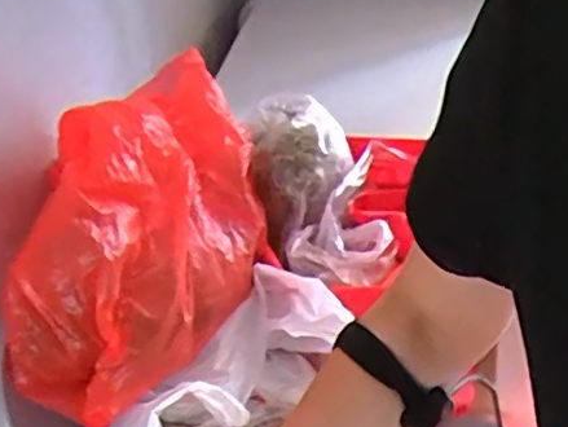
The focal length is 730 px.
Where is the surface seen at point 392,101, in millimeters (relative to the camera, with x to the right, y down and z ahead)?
(183, -188, 1223)

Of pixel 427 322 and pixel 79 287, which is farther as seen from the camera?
pixel 79 287

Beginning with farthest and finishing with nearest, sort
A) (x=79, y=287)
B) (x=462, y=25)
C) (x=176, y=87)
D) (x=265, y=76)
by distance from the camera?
1. (x=462, y=25)
2. (x=265, y=76)
3. (x=176, y=87)
4. (x=79, y=287)

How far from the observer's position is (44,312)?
22.24 inches

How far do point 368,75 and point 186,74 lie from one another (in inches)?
22.79

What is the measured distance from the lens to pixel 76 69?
0.750m

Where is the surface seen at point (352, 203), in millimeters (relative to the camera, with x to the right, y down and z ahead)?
(70, -10, 747)

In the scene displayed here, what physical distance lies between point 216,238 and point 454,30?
2.648ft

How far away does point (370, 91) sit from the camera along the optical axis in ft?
3.949

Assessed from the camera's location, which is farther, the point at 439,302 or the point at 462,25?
the point at 462,25

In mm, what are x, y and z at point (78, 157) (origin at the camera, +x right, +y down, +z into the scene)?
(-172, -47, 607)

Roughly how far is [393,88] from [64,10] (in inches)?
26.67

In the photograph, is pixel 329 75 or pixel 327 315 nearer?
pixel 327 315

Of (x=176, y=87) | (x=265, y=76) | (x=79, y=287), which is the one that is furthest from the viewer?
(x=265, y=76)

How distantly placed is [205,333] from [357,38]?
74.1 cm

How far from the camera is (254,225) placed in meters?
0.654

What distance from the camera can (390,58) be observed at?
1.233 m

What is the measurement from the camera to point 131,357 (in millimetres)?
555

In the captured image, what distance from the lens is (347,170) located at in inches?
28.34

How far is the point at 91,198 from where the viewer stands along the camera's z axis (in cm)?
54.1

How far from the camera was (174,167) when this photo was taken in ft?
2.018

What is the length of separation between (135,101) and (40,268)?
0.183m

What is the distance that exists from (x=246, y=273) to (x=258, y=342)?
6.2cm
